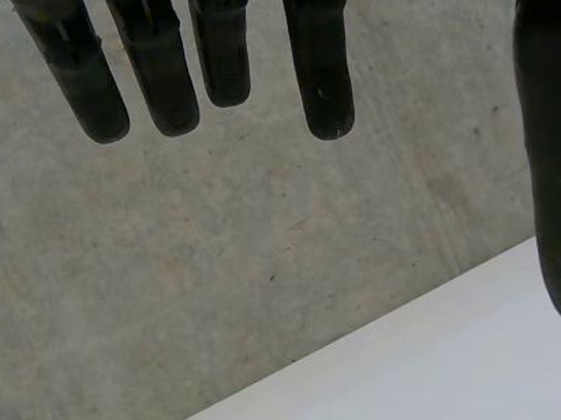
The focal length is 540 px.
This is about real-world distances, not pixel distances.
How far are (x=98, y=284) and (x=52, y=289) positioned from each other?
4.8 centimetres

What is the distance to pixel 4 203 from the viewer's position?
0.588 m

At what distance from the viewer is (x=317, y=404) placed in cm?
47.7

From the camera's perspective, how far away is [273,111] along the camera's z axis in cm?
62.8

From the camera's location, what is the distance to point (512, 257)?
61.8cm

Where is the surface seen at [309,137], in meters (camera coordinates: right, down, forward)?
(0.034, -0.085, 0.632)

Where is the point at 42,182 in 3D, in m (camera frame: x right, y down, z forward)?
(-0.254, -0.029, 0.593)

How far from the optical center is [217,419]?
0.551m

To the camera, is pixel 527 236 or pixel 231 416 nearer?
pixel 231 416

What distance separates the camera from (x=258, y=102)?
2.054 ft

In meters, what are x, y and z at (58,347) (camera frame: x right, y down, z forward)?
(-0.239, 0.149, 0.586)

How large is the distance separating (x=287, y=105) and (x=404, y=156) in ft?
0.503

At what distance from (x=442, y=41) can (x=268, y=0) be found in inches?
8.59

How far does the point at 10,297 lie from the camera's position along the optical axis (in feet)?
1.913

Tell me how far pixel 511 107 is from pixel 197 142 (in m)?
0.392

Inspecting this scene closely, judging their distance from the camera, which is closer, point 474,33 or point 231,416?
point 231,416

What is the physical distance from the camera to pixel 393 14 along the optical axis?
652mm

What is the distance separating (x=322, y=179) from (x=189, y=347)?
245mm

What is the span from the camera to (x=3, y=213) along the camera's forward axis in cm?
58.7

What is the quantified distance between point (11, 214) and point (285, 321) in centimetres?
31.9
